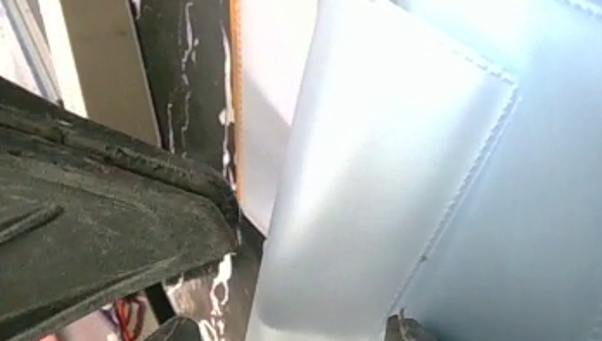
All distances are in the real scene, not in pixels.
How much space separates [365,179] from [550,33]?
0.148ft

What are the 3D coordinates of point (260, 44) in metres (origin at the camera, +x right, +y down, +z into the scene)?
(-0.010, -0.030, 0.185)

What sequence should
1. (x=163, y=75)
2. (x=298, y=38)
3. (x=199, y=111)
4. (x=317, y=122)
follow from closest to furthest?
1. (x=317, y=122)
2. (x=298, y=38)
3. (x=199, y=111)
4. (x=163, y=75)

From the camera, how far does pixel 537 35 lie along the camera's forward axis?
103 mm

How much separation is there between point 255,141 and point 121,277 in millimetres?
57

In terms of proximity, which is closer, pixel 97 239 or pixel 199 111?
pixel 97 239

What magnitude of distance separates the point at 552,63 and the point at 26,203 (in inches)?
4.12

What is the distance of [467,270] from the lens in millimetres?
123

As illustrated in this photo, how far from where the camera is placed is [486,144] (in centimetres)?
11.4

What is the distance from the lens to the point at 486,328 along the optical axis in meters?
0.12

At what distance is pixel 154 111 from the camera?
1.006 ft

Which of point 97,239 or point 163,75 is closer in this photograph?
point 97,239

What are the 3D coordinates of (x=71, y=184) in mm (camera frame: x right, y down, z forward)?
(-45, 3, 150)

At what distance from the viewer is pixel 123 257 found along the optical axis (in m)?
0.16

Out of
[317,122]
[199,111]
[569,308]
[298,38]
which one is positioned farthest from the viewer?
[199,111]

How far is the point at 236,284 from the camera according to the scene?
0.27 metres

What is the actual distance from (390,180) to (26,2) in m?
0.44

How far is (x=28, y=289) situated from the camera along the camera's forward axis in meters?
0.16

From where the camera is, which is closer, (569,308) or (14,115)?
(569,308)

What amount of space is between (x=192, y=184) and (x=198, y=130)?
0.11 metres

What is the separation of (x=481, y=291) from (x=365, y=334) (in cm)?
3.7

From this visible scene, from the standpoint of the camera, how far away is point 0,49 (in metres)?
0.68

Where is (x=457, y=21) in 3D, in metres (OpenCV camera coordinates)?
(0.024, -0.022, 0.114)
